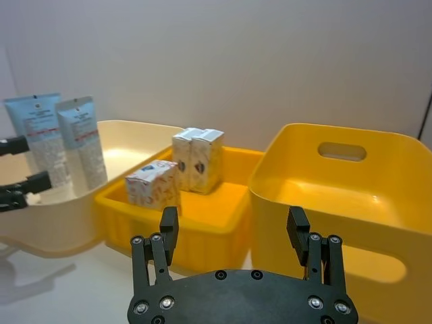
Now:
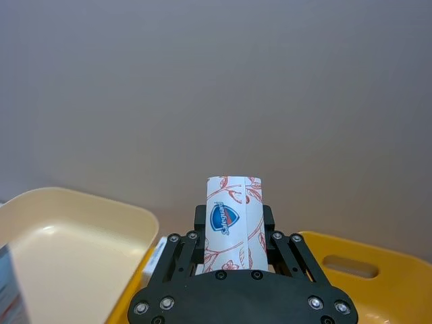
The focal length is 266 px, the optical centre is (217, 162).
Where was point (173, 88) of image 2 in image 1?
[193, 24]
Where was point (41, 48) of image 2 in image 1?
[111, 16]
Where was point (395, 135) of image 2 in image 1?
[351, 24]
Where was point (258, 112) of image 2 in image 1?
[250, 29]
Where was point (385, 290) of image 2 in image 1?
[374, 170]
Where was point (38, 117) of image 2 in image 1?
[108, 67]
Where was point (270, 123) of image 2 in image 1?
[260, 36]
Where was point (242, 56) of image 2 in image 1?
out of view
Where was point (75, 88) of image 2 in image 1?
[131, 39]
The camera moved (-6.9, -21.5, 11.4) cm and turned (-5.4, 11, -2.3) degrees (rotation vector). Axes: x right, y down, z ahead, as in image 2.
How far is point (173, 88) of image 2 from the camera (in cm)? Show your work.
Match in image 1: (193, 24)
Lens distortion: small
Without the rotation = (193, 24) rotated by (5.4, -11, 2.3) degrees = (144, -17)
Shift in y = -17 - 88 = -105 px
Pixels from centre = -17 - 162 = -179 px
Depth = (focal length * move down - pixels from centre * move ahead) / shift = (266 * (-21.5) - (-179) * 11.4) / (-105) = (-5719 - (-2040.6)) / (-105) = -3678.4 / (-105) = 35.0 cm
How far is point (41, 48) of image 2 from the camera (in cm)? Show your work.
Match in image 1: (111, 16)
Lens distortion: small
Without the rotation = (111, 16) rotated by (5.4, -11, 2.3) degrees = (44, -43)
Shift in y = -43 - 48 = -91 px
Pixels from centre = -43 - 162 = -205 px
Depth = (focal length * move down - pixels from centre * move ahead) / shift = (266 * (-21.5) - (-205) * 11.4) / (-91) = (-5719 - (-2337)) / (-91) = -3382 / (-91) = 37.2 cm
